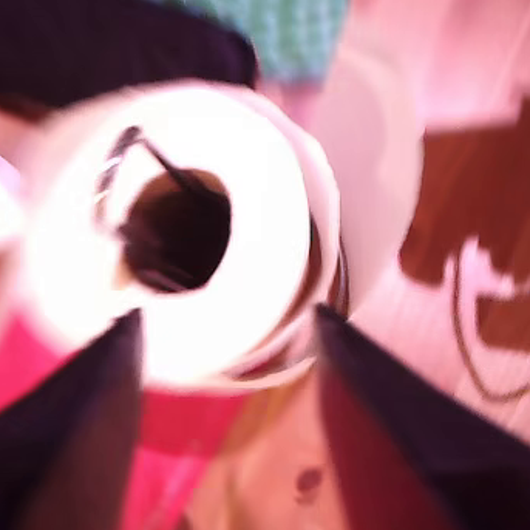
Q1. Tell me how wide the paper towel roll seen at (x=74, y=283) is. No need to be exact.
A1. 10 centimeters.

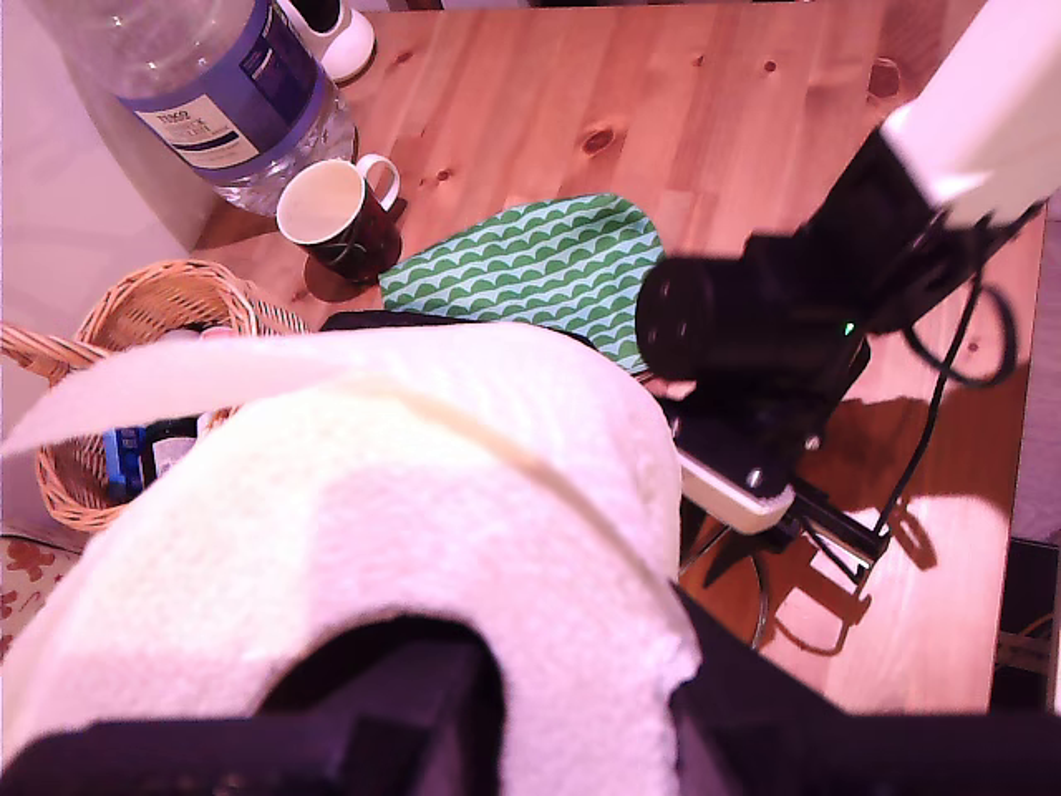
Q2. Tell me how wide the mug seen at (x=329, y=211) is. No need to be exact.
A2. 9 centimeters.

